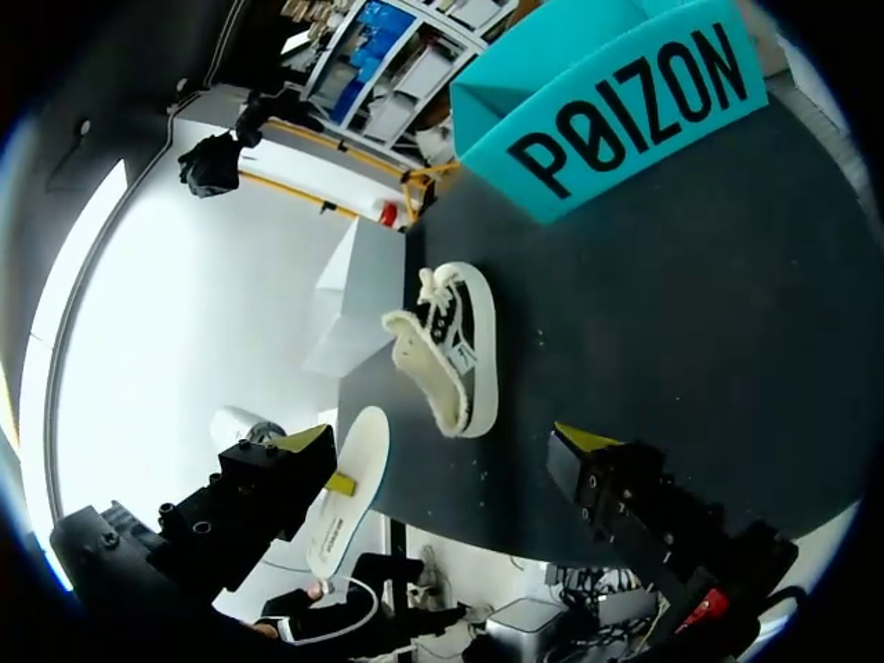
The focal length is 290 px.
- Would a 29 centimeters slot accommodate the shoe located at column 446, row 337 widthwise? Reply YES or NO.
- YES.
